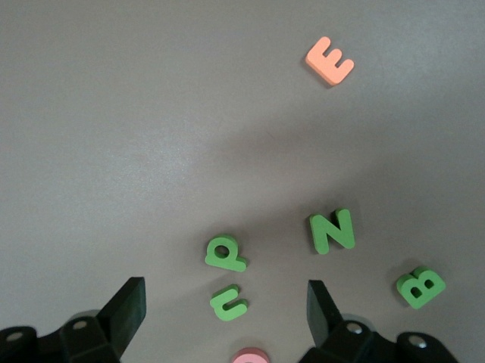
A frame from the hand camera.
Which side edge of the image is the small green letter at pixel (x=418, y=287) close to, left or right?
right
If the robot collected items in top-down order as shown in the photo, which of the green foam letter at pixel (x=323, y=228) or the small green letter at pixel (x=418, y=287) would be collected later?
the small green letter
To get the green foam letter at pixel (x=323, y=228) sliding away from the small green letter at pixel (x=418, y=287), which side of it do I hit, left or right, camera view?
right
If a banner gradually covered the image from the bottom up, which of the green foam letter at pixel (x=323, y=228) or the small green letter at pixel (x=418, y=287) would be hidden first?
the small green letter
